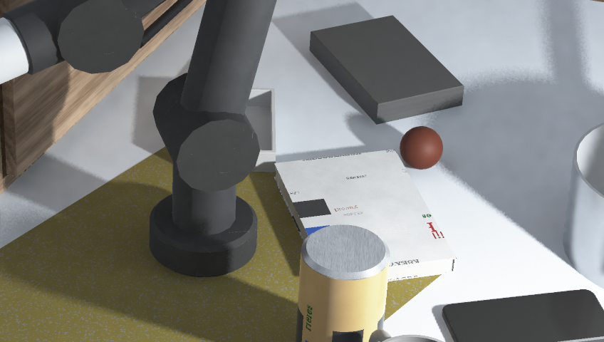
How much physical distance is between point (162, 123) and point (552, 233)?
1.294 feet

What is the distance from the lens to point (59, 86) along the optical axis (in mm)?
1761

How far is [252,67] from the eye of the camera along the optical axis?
1.56m

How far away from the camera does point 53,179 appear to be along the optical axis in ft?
5.78

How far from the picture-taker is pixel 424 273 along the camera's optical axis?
166.4 cm

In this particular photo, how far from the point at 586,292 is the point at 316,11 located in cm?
56.1

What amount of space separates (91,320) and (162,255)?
3.83 inches

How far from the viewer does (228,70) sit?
5.080ft

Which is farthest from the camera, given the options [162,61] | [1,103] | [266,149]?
[162,61]

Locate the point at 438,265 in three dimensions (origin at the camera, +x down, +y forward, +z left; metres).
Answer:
(0.086, 1.663, -0.124)

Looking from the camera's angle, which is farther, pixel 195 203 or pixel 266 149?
pixel 266 149

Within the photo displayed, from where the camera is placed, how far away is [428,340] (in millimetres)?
1472

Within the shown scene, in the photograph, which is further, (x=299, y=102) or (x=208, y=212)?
(x=299, y=102)

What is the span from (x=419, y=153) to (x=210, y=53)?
31.4cm

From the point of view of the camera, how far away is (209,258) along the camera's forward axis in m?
1.63

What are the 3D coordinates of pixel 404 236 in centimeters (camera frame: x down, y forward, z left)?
(6.0, 168.4, -9.4)

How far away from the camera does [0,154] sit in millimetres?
1713
